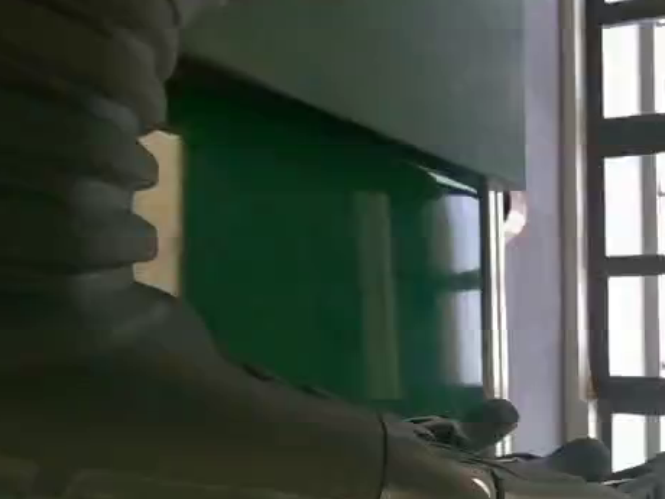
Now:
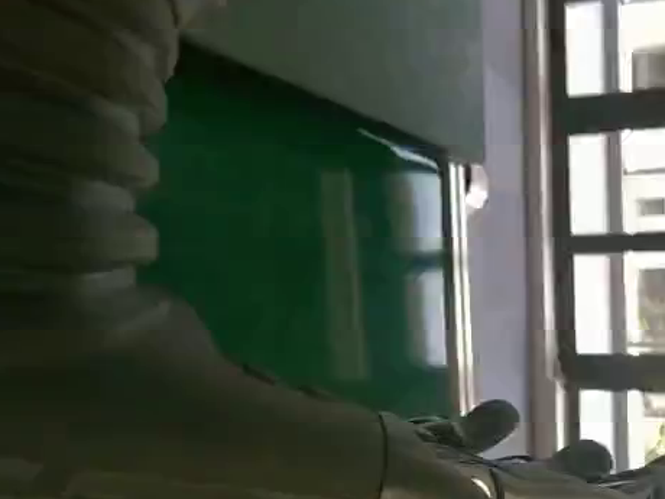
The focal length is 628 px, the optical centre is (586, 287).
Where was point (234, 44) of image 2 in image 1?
[278, 70]
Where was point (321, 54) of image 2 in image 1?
[362, 79]
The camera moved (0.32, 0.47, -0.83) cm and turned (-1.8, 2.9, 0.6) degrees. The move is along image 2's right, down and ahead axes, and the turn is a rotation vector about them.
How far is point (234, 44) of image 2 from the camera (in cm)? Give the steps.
In image 1: (278, 70)
Lens distortion: small
Corrected for the turn = (278, 70) rotated by (1.8, -2.9, -0.6) degrees = (231, 45)
Shift in x = 231 - 234 = -3 px, too small to triangulate
Depth by eye ≈ 36.4 cm
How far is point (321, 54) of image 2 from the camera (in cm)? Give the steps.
In image 1: (362, 79)
Lens distortion: small
Corrected for the turn = (362, 79) rotated by (1.8, -2.9, -0.6) degrees = (320, 55)
Shift in x = 320 - 321 = -1 px, too small to triangulate
Depth by eye ≈ 43.3 cm
